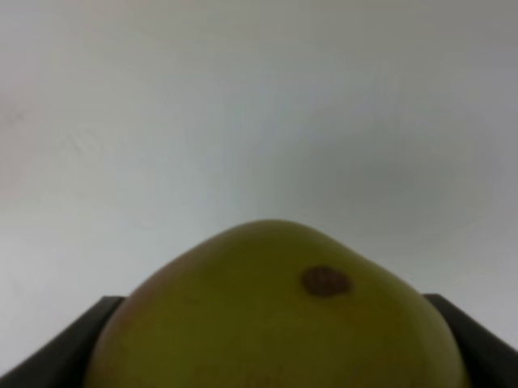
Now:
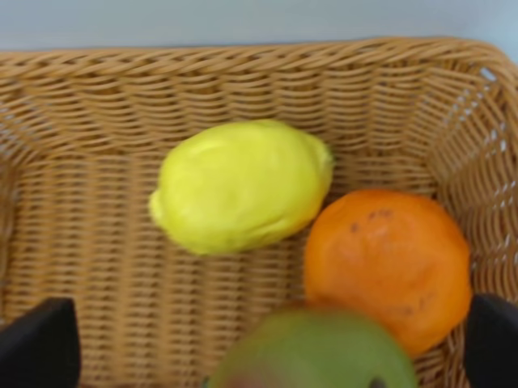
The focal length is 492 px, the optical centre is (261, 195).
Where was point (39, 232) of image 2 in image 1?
out of view
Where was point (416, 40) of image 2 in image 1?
out of view
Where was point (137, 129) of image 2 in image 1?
out of view
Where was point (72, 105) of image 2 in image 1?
out of view
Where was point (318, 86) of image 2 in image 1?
out of view
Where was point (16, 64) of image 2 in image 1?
out of view
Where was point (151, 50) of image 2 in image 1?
out of view
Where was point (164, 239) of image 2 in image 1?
out of view
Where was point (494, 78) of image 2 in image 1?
out of view
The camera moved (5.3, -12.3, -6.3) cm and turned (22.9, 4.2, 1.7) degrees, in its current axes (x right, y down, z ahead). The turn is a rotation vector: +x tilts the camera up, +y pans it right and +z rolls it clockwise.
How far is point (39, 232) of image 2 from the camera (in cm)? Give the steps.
In image 1: out of view, so can't triangulate
Depth ≈ 27.8 cm
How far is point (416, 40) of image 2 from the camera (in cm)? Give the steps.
In image 1: out of view, so can't triangulate
Depth ≈ 21.9 cm
